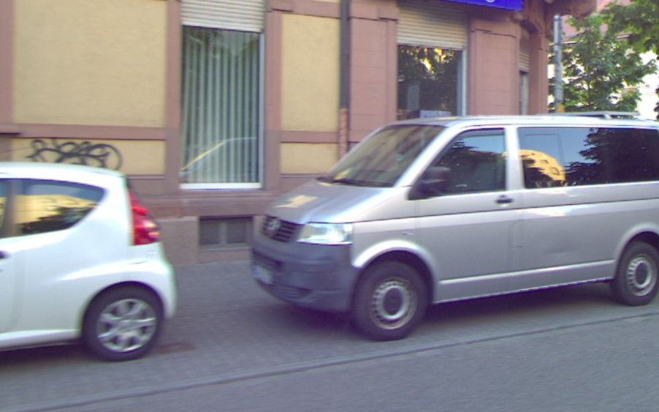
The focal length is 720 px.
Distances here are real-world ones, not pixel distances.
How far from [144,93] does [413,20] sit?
434 cm

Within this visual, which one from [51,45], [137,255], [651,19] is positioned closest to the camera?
[137,255]

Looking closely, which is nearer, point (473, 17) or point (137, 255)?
point (137, 255)

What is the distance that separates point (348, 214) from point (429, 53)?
11.2 m

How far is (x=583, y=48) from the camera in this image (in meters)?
21.1

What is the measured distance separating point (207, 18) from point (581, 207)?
235 inches

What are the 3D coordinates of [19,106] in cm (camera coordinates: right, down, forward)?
(-374, -119, 944)

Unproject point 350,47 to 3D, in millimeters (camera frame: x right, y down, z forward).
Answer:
(330, -2298, 10849)

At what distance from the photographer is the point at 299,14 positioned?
35.0 ft

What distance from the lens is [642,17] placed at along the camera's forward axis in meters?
14.9

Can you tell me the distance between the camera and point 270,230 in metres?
6.74

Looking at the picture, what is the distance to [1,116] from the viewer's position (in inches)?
368

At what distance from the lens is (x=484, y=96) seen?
1188cm

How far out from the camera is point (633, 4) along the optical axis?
573 inches

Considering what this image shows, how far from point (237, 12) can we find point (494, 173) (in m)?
5.32

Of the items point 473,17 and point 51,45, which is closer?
point 51,45

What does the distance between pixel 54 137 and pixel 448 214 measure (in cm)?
553

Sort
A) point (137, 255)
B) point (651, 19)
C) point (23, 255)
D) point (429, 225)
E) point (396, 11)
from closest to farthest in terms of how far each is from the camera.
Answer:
point (23, 255), point (137, 255), point (429, 225), point (396, 11), point (651, 19)

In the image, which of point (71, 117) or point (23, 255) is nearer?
point (23, 255)

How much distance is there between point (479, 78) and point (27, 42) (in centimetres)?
664

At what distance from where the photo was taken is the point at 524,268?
685 cm

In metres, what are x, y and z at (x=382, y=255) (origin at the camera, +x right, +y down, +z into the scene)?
(0.47, 0.40, 6.22)

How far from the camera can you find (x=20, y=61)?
9367 mm
